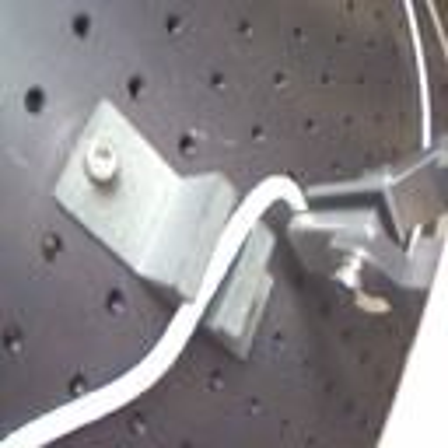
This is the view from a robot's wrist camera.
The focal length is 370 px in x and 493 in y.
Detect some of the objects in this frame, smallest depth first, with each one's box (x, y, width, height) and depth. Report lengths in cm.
- silver screw: [84, 140, 35, 42]; 10.6 cm
- silver metal bracket: [52, 102, 224, 258]; 12.0 cm

